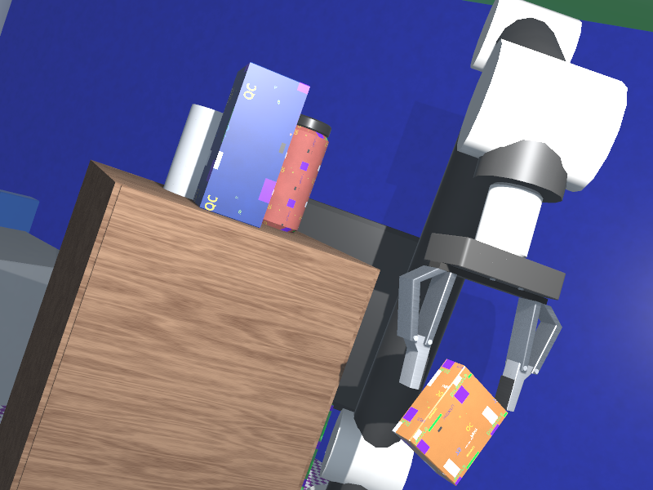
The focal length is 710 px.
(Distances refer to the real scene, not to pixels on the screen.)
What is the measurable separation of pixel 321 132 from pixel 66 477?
1.639 feet

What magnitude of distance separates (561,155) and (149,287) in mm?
410

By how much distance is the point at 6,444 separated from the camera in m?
0.842

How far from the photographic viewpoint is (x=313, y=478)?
123.8 centimetres

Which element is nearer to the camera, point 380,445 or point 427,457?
point 427,457

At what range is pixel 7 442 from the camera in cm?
83.4

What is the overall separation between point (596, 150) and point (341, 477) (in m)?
0.635

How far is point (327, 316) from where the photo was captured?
0.792 m

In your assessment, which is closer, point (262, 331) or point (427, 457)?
point (427, 457)

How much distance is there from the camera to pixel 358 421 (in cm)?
104.3

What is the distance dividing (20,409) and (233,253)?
32.2 cm

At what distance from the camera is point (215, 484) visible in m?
0.777

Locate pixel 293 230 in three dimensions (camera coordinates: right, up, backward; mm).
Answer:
(-43, 19, -931)

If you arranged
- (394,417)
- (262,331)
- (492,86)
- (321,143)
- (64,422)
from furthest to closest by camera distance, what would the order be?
(394,417) > (321,143) > (262,331) > (64,422) > (492,86)

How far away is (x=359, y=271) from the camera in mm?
797

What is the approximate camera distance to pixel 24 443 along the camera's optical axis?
0.700 metres

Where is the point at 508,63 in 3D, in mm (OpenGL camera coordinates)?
(155, 155, -604)
